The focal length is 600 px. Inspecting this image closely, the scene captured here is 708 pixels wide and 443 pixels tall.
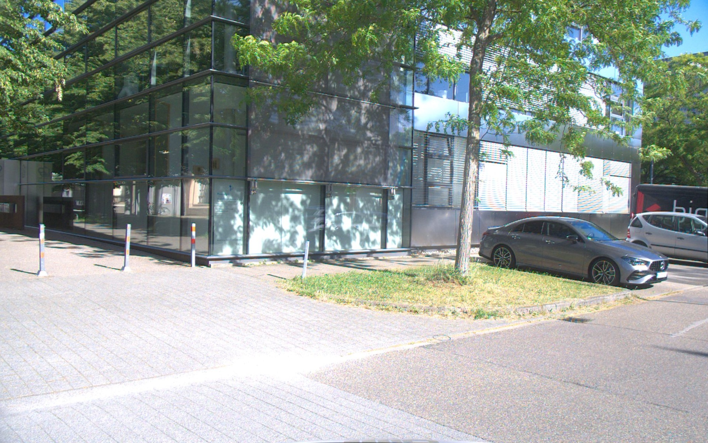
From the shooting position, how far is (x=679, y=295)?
12.5 meters

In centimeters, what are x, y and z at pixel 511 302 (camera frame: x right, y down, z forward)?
(257, 136, 1009)

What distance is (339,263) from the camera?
14.4 m

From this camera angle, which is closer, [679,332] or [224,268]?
[679,332]

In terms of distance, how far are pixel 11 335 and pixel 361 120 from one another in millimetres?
10246

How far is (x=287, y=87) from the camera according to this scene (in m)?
12.0

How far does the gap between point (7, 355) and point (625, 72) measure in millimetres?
14126

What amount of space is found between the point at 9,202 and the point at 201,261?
55.6ft

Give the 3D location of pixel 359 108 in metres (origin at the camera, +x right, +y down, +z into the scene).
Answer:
(0.00, -2.68, 15.36)

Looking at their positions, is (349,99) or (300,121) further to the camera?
(349,99)

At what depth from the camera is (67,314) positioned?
25.9 ft

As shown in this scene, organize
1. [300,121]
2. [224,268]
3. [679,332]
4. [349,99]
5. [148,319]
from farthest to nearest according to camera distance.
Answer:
[349,99]
[300,121]
[224,268]
[679,332]
[148,319]

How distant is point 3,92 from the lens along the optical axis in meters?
11.9

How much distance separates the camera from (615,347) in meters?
7.42

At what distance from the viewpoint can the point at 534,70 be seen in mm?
10720

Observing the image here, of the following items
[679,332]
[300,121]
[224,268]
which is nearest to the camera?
[679,332]

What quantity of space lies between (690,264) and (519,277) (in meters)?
8.89

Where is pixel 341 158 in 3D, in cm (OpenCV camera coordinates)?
(-47, -142, 1509)

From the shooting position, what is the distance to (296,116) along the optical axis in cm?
1312

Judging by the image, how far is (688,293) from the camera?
12.7 m

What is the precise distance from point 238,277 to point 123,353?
5.26 meters

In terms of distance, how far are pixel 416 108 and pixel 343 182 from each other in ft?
11.3
